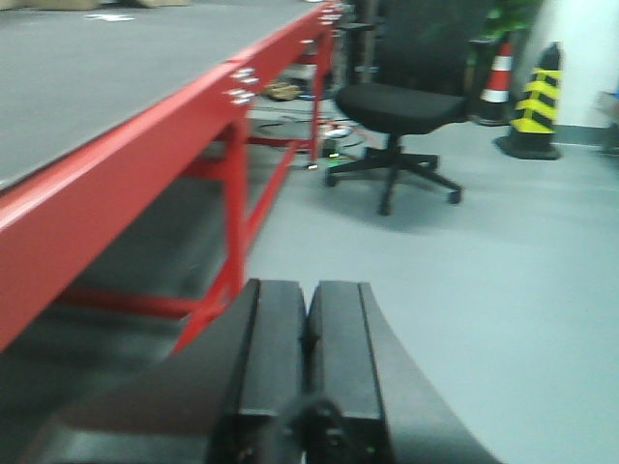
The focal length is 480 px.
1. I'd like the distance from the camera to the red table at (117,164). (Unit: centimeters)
50.6 centimeters
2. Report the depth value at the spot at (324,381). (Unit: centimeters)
8.6 centimeters
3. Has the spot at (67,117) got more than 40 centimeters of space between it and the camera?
yes
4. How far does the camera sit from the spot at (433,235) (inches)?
76.6 inches
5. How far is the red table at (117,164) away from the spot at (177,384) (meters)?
0.468 meters
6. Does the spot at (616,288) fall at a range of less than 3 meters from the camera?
yes
